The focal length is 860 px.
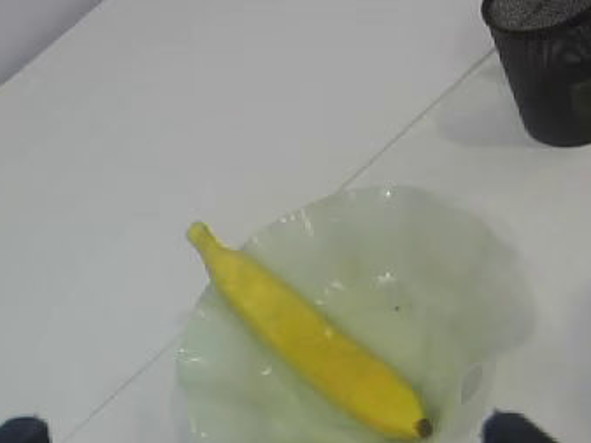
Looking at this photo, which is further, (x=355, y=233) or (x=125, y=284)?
(x=125, y=284)

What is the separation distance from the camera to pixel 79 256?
2.569 feet

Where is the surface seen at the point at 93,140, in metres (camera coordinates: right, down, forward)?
(-0.212, -0.085, 0.902)

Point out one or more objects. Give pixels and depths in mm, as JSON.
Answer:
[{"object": "pale green plate", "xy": [453, 270], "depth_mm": 553}, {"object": "black pen holder", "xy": [563, 42], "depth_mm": 556}, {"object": "banana", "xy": [306, 333], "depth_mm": 557}]

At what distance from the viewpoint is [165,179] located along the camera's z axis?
80.3 cm

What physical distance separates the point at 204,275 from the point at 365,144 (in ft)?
0.56

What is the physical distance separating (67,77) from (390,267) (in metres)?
0.58

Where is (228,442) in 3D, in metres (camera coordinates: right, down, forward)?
(-0.040, 0.134, 0.519)

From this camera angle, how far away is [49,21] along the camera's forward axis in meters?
1.11

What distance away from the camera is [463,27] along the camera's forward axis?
2.480 feet

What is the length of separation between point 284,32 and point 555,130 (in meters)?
0.35

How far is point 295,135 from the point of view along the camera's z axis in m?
0.76

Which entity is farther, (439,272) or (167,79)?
(167,79)

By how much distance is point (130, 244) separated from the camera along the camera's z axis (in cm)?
76.2

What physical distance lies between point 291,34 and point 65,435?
17.64 inches

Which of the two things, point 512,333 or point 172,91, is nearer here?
point 512,333

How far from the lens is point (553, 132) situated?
61.4 cm

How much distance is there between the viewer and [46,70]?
105.7cm
